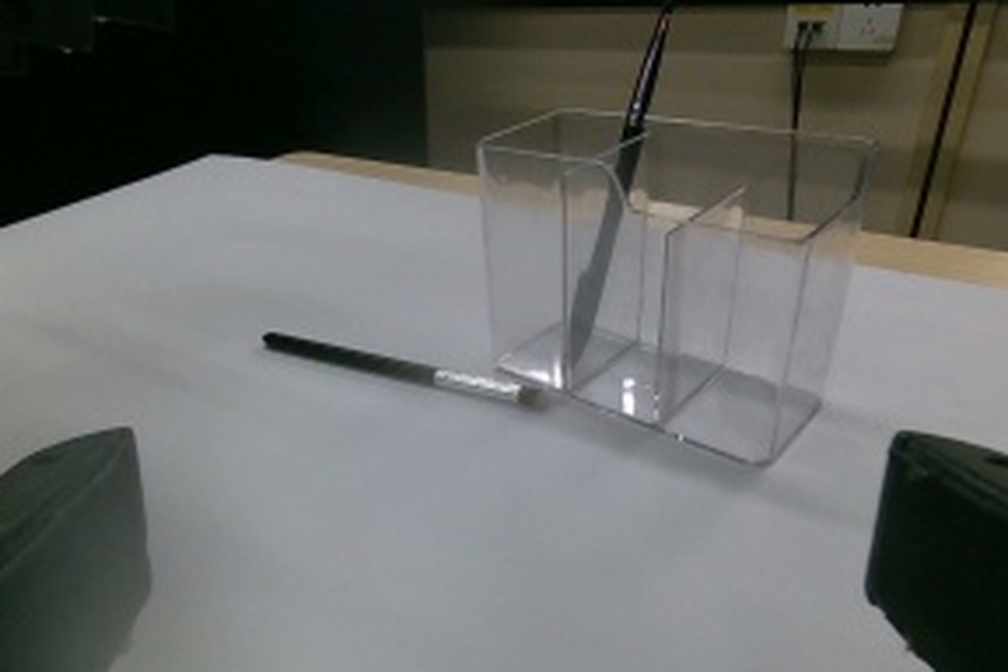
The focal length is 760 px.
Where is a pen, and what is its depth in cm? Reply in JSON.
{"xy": [348, 358], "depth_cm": 35.4}
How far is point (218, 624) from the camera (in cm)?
23.3
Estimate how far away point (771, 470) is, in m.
0.27
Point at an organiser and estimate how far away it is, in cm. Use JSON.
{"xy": [719, 239], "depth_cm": 23.6}
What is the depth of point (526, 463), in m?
0.28
